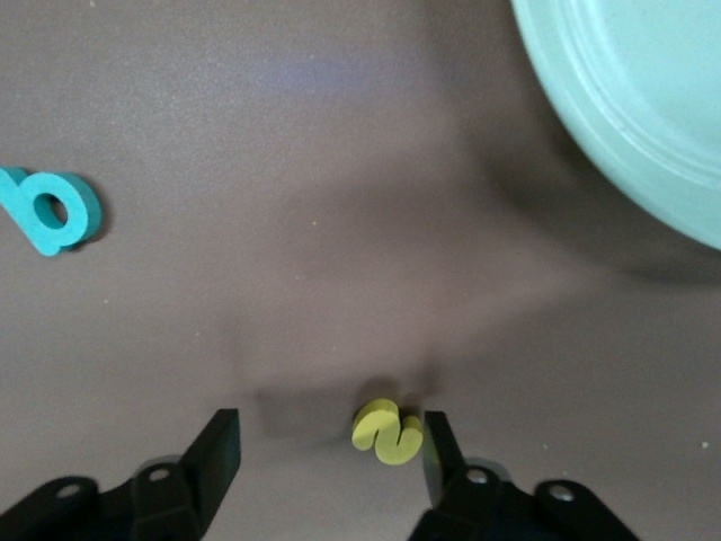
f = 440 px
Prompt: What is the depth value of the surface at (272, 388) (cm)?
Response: Its depth is about 16.3 centimetres.

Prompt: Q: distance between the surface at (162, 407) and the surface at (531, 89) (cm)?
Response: I'd say 17.1 centimetres.

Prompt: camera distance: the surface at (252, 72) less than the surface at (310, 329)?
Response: Yes.

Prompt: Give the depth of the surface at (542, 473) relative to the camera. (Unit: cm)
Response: Depth: 16.8 centimetres.

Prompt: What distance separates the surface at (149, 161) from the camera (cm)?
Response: I'd estimate 14.3 centimetres.

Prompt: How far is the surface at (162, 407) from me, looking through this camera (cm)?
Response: I'd estimate 16.7 centimetres.

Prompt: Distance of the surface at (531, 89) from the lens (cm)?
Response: It's about 13.1 centimetres away.

